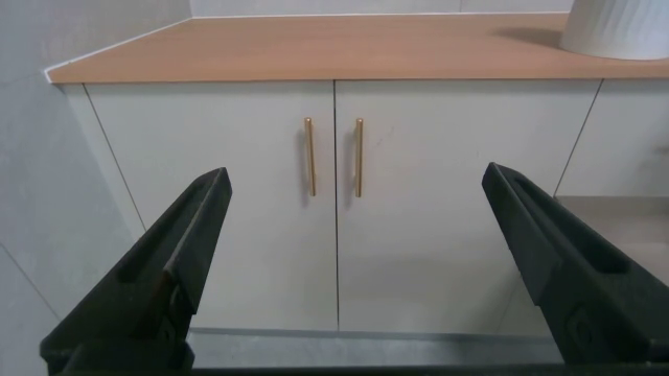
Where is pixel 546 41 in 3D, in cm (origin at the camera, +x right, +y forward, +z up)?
(38.4, 60.8, 27.2)

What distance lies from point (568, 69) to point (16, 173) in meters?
0.780

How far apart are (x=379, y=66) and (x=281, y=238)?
377 millimetres

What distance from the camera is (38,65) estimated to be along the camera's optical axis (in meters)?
0.497

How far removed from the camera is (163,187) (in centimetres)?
62.0

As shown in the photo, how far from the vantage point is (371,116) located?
52.6 cm

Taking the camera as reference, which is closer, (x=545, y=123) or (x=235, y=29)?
(x=545, y=123)

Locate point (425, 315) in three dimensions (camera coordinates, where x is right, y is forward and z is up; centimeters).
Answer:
(22.3, 81.8, -29.6)

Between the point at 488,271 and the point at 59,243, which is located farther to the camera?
the point at 488,271

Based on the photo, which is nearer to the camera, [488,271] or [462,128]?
[462,128]

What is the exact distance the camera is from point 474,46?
23.06 inches

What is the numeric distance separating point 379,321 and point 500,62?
24.55 inches

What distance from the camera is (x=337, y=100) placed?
0.514 meters

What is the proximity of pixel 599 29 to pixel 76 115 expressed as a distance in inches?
31.87

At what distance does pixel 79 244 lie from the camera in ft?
1.888

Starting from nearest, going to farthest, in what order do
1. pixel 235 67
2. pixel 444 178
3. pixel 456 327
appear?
pixel 235 67 < pixel 444 178 < pixel 456 327

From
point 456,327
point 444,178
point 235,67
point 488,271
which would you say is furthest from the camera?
point 456,327

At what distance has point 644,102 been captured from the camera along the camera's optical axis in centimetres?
50.3

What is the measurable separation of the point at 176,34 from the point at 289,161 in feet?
1.350

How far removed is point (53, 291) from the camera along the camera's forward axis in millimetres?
536

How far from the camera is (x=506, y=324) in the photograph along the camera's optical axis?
0.824 metres

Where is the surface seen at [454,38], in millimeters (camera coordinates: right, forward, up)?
(233, 651, 296)

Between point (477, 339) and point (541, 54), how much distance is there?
74.7 centimetres
